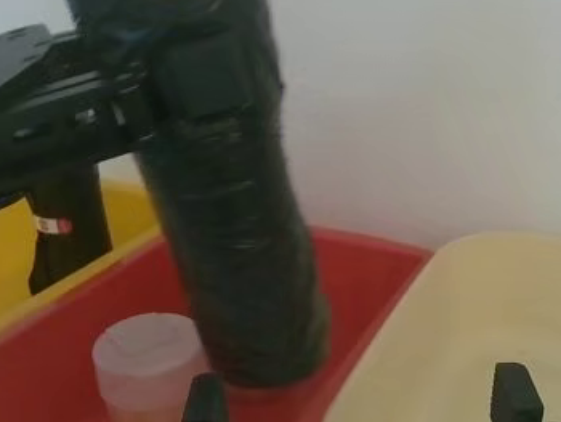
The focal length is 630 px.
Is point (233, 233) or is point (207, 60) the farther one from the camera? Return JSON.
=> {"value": "point (233, 233)"}
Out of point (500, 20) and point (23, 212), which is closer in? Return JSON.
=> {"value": "point (500, 20)"}
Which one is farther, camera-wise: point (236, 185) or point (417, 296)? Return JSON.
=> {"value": "point (417, 296)"}
